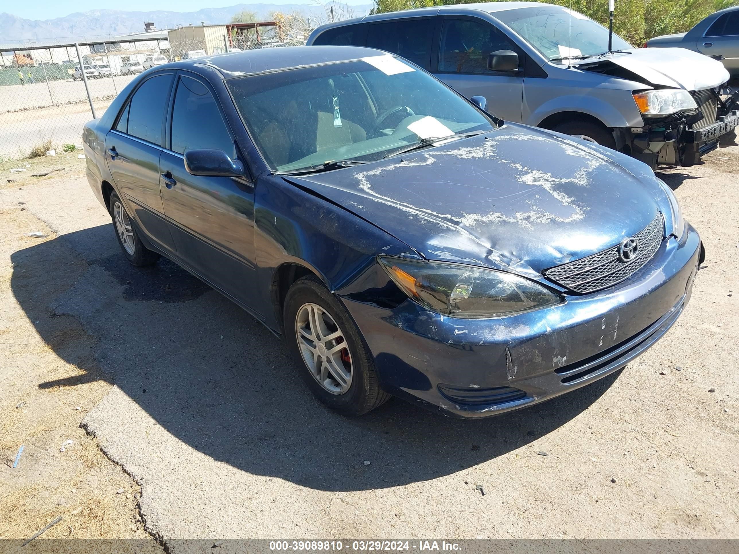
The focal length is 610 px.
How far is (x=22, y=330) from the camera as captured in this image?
4703 millimetres

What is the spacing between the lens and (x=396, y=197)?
2.98 m

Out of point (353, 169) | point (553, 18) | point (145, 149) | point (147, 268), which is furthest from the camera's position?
point (553, 18)

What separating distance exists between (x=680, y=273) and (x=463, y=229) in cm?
113

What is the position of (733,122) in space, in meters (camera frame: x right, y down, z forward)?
(3.82, -1.62, 6.43)

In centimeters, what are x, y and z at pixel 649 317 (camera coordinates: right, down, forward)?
(129, 19, 282)

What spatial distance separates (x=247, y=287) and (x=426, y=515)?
1.72 metres

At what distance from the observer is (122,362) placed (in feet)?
13.3

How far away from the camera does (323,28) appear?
817 centimetres

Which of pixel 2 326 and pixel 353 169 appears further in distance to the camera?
pixel 2 326

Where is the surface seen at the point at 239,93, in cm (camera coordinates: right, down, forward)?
(-78, -110, 367)

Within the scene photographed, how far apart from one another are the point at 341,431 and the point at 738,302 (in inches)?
108

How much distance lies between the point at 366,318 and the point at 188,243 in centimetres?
199

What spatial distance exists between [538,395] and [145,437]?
2.04m

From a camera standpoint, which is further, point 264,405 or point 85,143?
point 85,143

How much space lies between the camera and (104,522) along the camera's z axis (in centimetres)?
270

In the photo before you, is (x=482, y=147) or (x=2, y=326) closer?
(x=482, y=147)

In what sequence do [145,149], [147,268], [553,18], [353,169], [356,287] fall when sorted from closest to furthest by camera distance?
1. [356,287]
2. [353,169]
3. [145,149]
4. [147,268]
5. [553,18]

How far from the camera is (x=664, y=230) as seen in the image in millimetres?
3105

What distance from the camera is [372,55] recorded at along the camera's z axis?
432 cm

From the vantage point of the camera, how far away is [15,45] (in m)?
22.7

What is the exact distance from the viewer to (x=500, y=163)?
3.37 meters

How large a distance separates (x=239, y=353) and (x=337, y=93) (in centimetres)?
178
